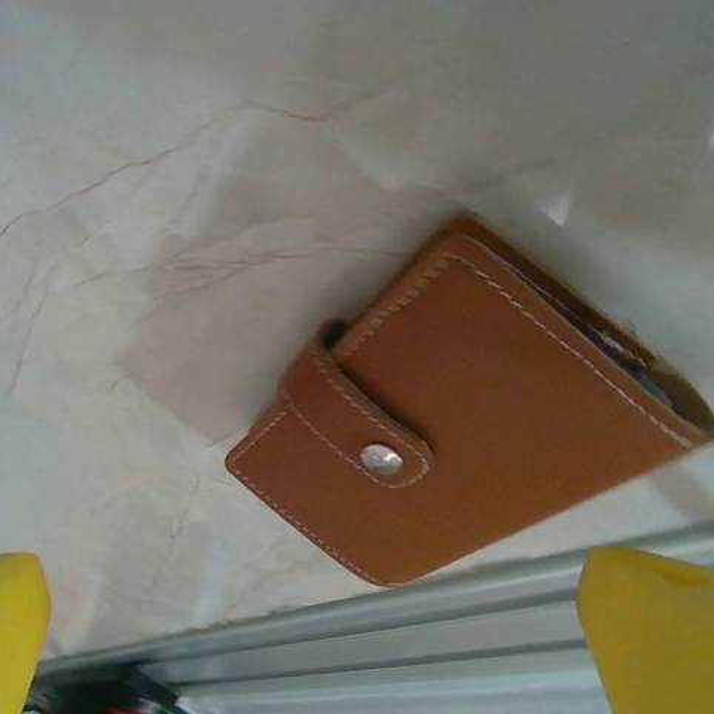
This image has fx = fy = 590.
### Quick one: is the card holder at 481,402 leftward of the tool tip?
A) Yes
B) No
B) No

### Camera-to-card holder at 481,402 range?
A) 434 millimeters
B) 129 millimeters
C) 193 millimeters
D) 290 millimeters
B) 129 millimeters

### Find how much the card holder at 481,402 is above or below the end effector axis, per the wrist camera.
up 7 millimeters

